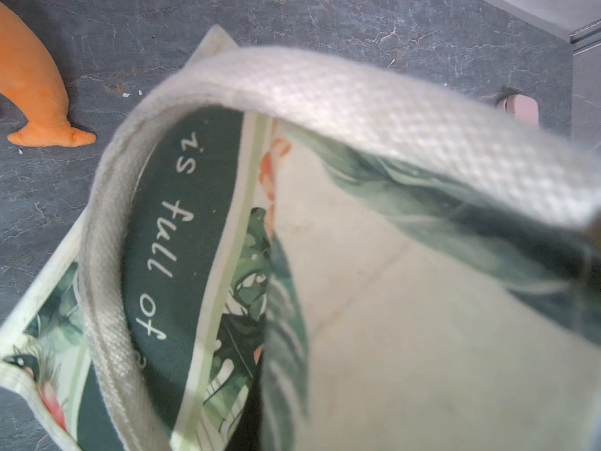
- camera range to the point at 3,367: 210 mm
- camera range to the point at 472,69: 450 mm
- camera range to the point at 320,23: 333 mm
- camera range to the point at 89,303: 116 mm
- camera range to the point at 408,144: 51 mm
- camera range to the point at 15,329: 214 mm
